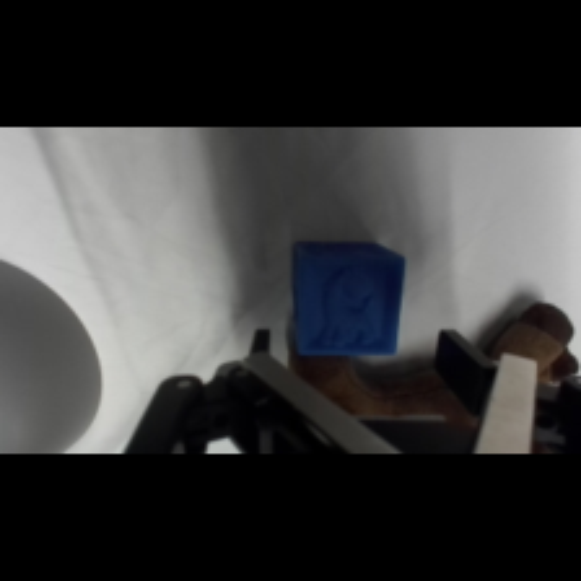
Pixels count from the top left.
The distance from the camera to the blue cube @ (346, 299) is 17 cm.
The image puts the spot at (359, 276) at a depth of 17 cm.
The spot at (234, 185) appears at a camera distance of 20 cm.
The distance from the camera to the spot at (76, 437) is 24 cm.
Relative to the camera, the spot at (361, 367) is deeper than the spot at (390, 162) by 4 cm.
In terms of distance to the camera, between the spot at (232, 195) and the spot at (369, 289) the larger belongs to the spot at (232, 195).
